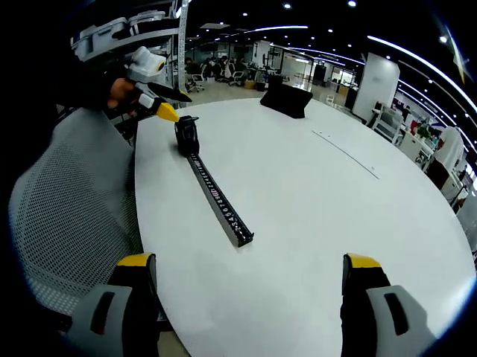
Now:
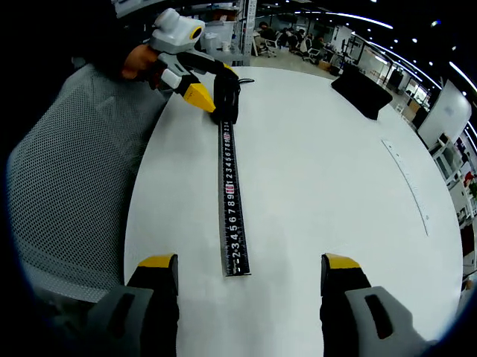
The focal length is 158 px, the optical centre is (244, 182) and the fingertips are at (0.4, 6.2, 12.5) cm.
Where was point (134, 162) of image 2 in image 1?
[126, 205]
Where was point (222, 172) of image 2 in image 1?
[205, 185]
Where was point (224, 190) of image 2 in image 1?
[212, 196]
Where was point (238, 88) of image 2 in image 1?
[194, 125]
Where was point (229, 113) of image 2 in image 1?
[192, 147]
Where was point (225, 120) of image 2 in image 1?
[191, 153]
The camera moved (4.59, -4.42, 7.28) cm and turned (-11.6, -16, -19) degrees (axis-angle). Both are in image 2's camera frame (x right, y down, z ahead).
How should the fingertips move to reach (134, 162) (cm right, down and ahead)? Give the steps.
Same point in image 1: (126, 205)
Lens distortion: too large to triangulate
Depth ~ 23.4 cm
Right of the camera ~ -19.7 cm
Down from the camera ~ -3.6 cm
Offset = (right, down, depth) - fingertips = (-19.7, -3.6, 23.4) - (0.4, 6.2, 12.5) = (-20.1, -9.8, 10.9) cm
Between the fingers? no
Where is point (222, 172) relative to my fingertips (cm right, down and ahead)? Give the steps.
Same point in image 1: (205, 185)
Lens distortion: small
Without the rotation = (205, 185) rotated by (11.6, 16, 19) degrees = (255, 148)
Shift in x = 255 - 222 = 33 px
Pixels from centre = 255 - 244 = 11 px
Depth = (focal length * move right - pixels from centre * move ahead) / shift = (158 * 4.59 - 11 * 7.28) / 33 = (725.22 - 80.08) / 33 = 645.14 / 33 = 19.5 cm
Right of the camera = (x - centre x) * depth / focal length = (222 - 244) * 19.5 / 158 = -2.7 cm
Down from the camera = (y - centre y) * depth / focal length = (172 - 182) * 19.5 / 158 = -1.2 cm
Offset = (right, down, depth) - fingertips = (-2.7, -1.2, 19.5) - (0.4, 6.2, 12.5) = (-3.1, -7.4, 7.0) cm
Between the fingers? no
